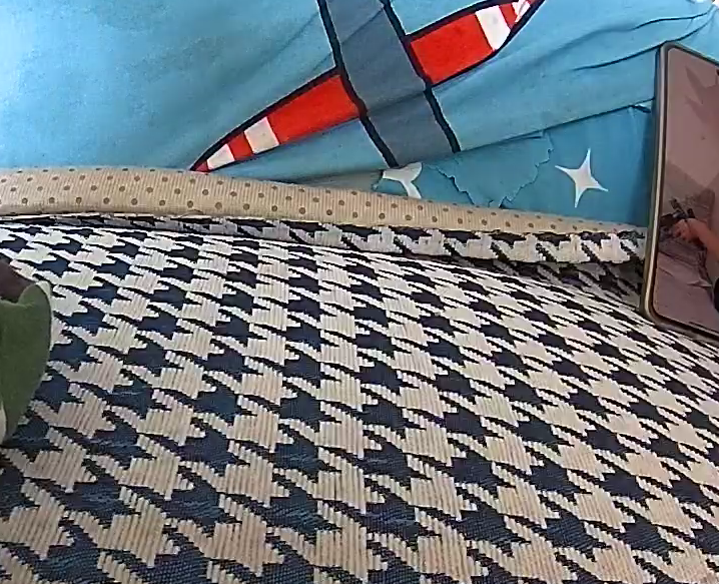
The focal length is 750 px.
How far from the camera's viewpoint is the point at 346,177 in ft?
1.263

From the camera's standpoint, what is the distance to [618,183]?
1.328ft

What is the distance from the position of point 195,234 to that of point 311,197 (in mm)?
63

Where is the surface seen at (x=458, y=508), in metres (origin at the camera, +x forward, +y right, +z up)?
(0.229, 0.033, -0.067)

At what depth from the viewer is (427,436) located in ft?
0.852

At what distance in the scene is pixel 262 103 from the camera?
37.2 cm

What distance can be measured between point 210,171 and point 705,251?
0.871 ft

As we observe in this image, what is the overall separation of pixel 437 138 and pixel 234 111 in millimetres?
104

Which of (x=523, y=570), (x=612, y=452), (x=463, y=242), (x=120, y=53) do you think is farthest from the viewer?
(x=463, y=242)

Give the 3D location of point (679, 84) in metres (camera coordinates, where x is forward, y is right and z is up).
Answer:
(0.392, 0.186, 0.124)

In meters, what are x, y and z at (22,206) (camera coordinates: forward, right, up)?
(0.360, -0.171, 0.049)

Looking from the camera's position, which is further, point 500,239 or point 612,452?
point 500,239

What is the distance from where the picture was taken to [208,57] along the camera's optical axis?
0.364 metres

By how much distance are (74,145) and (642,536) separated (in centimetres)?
31.3

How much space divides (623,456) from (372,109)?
0.209 meters

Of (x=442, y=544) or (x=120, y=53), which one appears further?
(x=120, y=53)

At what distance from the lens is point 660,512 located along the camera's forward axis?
24.9 centimetres

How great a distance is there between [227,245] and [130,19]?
0.129 m

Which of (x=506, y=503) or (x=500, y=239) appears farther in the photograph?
(x=500, y=239)

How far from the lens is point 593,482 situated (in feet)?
0.840

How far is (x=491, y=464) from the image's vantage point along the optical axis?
0.831 ft

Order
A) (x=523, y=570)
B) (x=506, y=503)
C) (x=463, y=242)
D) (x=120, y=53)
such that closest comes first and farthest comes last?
1. (x=523, y=570)
2. (x=506, y=503)
3. (x=120, y=53)
4. (x=463, y=242)

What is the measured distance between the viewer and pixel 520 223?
40.1 centimetres
